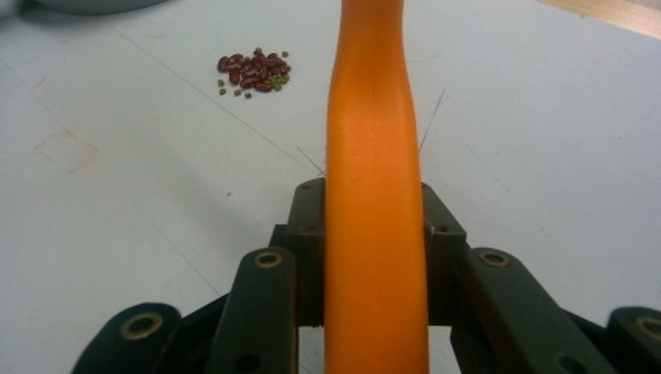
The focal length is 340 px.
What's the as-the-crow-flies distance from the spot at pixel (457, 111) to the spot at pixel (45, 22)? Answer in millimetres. 400 millimetres
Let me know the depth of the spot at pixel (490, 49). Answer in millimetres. 292 millimetres
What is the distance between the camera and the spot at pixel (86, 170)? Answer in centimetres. 23.0 centimetres
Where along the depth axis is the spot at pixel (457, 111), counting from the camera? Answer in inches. 9.9 inches
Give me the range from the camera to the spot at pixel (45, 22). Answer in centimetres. 33.4 centimetres
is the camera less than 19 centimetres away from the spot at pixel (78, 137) no
